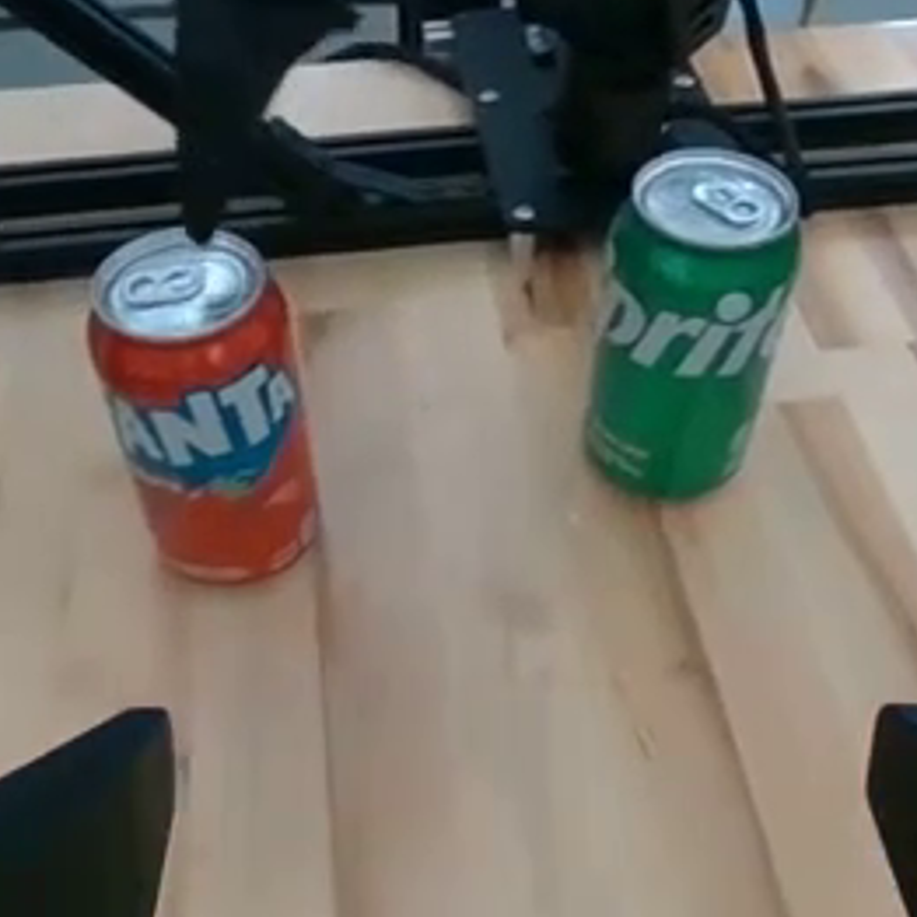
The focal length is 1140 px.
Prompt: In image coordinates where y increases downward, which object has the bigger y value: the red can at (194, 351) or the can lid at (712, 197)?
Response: The red can.

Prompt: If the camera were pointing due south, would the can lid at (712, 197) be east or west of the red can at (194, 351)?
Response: West.

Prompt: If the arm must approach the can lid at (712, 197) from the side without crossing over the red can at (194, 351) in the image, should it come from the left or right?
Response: Right.

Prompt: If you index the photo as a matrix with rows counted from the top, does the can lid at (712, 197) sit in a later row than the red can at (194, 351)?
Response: No.

